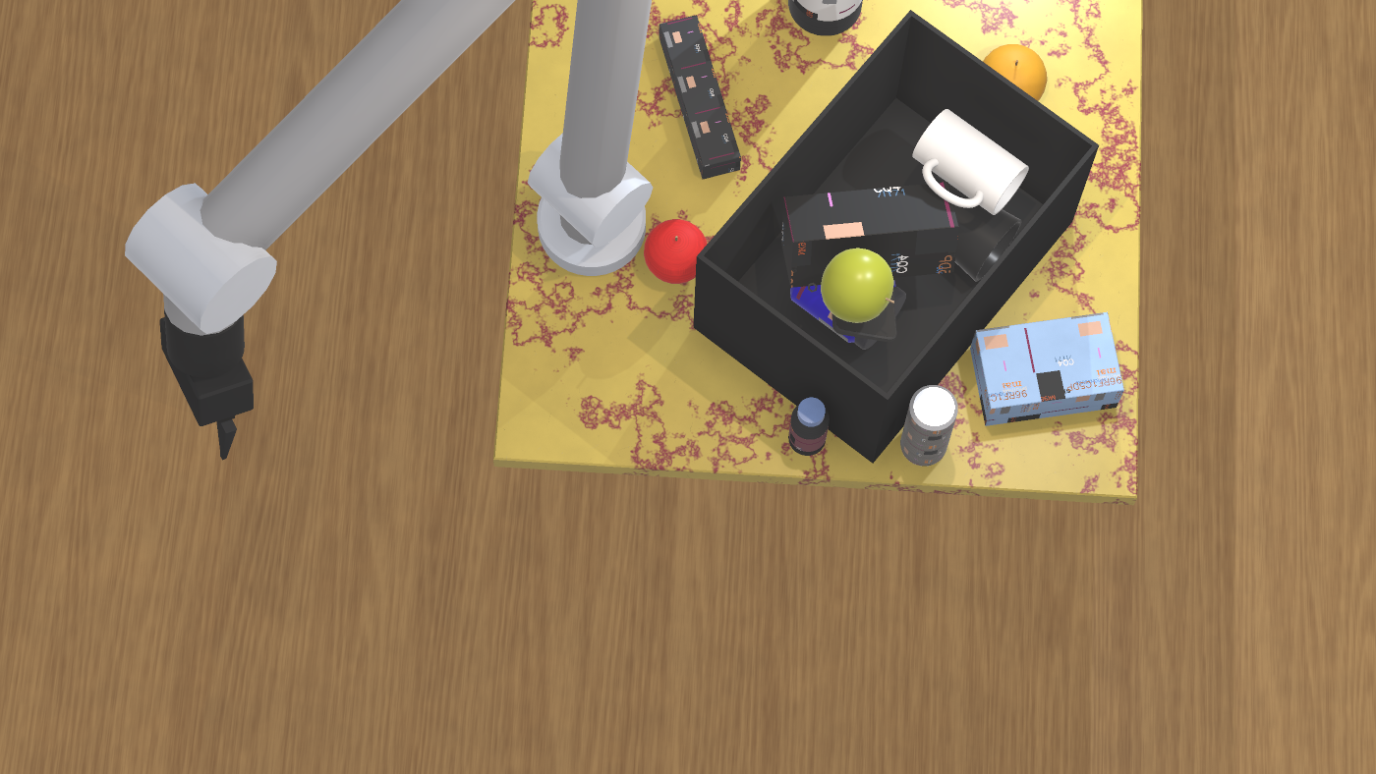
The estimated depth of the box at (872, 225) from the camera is 336 centimetres.
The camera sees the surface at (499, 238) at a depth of 447 centimetres.
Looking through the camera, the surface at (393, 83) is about 277 centimetres away.
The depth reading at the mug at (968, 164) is 339 centimetres.
